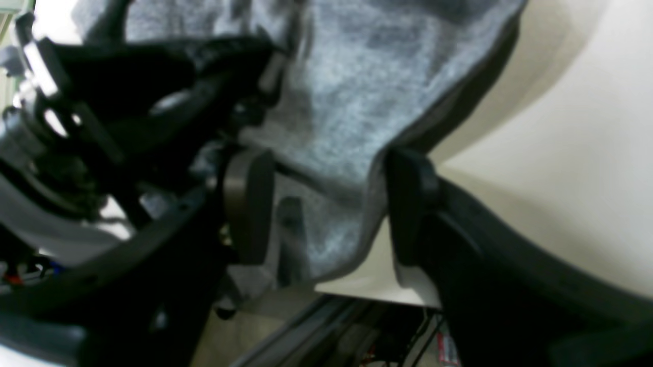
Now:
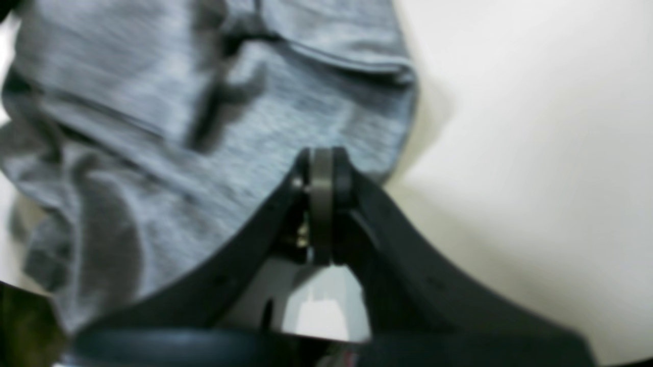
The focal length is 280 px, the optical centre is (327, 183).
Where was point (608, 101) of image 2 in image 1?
out of view
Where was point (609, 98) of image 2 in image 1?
out of view
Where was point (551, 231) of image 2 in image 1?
out of view
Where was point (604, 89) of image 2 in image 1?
out of view
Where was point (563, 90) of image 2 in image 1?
out of view
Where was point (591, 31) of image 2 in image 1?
out of view
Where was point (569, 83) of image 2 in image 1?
out of view
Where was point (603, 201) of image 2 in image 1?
out of view
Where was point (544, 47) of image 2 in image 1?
out of view
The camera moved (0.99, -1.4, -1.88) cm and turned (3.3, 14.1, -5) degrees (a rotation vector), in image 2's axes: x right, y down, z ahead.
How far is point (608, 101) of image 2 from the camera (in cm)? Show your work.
Same point in image 1: out of view, so can't triangulate
Estimated depth ≈ 10.7 cm
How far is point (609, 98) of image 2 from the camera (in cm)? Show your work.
Same point in image 1: out of view, so can't triangulate
Estimated depth ≈ 10.7 cm
